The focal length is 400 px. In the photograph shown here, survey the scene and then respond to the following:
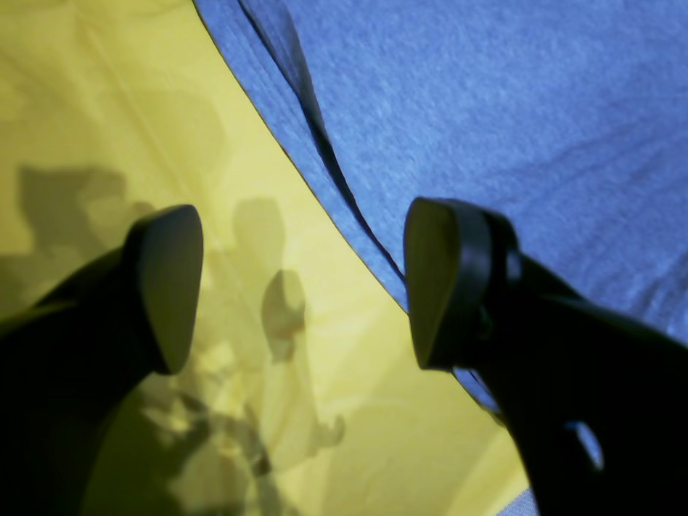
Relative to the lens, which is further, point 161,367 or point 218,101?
point 218,101

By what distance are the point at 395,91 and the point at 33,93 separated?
0.174 m

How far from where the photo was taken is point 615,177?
292 mm

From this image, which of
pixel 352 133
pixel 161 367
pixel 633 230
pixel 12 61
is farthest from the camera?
pixel 633 230

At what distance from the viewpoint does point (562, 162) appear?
27.3 centimetres

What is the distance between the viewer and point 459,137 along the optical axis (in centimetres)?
24.2

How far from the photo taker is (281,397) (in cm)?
19.5

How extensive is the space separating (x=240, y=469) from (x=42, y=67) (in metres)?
0.202

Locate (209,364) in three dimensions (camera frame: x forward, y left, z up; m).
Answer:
(0.182, 0.064, -0.051)

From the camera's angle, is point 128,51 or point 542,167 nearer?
point 128,51

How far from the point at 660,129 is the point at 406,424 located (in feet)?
0.949

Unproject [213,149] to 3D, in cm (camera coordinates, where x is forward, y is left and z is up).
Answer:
(18.3, 6.2, 5.1)

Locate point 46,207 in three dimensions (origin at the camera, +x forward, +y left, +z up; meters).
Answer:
(0.156, 0.125, 0.021)

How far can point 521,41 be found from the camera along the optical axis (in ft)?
0.851

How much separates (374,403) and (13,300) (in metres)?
0.177

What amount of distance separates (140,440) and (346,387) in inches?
4.07

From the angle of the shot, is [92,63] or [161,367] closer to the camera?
[161,367]

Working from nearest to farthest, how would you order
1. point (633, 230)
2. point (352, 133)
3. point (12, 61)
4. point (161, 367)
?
point (161, 367), point (12, 61), point (352, 133), point (633, 230)

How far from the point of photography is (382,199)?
21.9 cm

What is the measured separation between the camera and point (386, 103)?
22.1cm

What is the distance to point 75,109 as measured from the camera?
16.0 centimetres

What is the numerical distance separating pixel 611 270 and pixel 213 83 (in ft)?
0.928

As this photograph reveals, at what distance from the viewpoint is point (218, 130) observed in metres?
0.184
